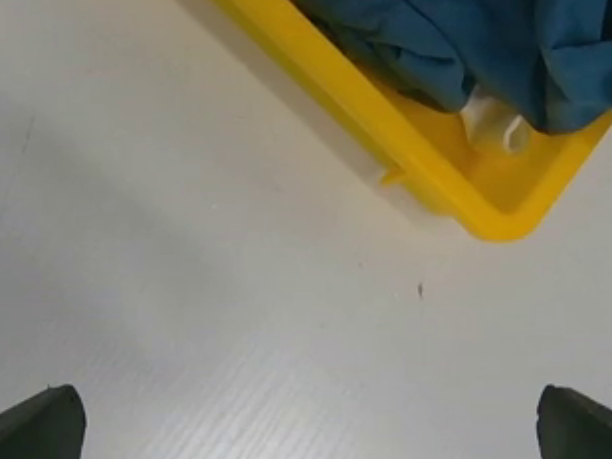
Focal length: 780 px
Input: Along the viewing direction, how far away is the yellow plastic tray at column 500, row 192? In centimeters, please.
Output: 32.8 centimeters
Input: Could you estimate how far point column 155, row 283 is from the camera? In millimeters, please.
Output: 323 millimeters
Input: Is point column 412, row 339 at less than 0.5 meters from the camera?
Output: yep
